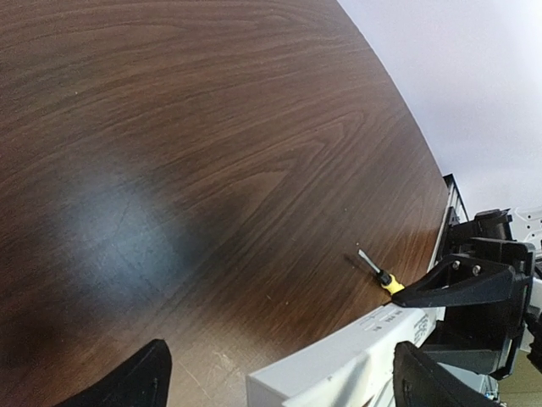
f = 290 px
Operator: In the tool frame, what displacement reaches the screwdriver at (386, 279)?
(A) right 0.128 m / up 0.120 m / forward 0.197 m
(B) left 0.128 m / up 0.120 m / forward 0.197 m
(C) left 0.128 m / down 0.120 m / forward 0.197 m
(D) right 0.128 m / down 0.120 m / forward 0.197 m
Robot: (D) right 0.128 m / down 0.120 m / forward 0.197 m
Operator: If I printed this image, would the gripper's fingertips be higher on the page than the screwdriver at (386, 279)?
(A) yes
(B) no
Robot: (B) no
